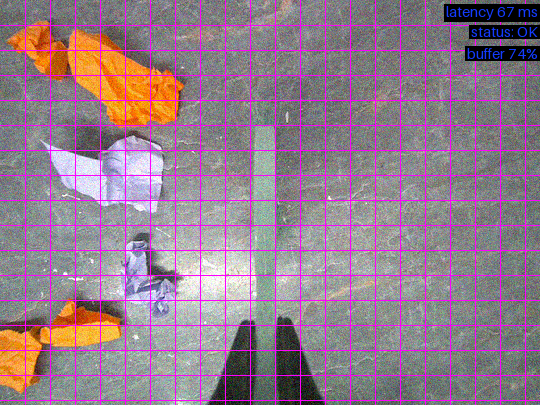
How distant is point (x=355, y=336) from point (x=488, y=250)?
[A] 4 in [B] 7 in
B

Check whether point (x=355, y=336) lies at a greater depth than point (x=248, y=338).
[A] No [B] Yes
B

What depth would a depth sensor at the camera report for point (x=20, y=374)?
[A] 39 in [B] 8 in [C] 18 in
B

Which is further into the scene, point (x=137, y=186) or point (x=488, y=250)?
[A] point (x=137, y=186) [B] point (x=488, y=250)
B

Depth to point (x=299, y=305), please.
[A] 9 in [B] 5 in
A

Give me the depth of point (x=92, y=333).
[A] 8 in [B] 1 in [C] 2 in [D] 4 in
A

